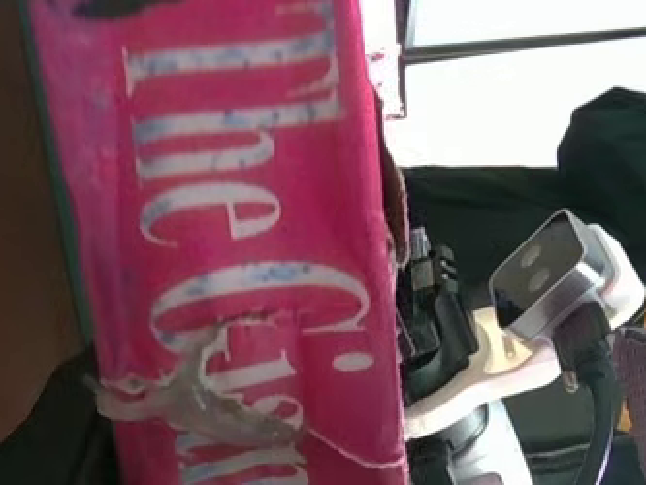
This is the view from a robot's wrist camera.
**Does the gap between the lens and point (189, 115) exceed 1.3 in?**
Yep

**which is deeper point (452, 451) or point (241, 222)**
Point (452, 451)

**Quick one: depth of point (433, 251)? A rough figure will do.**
Around 11 in

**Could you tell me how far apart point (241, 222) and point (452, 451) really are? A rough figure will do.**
Around 9 in

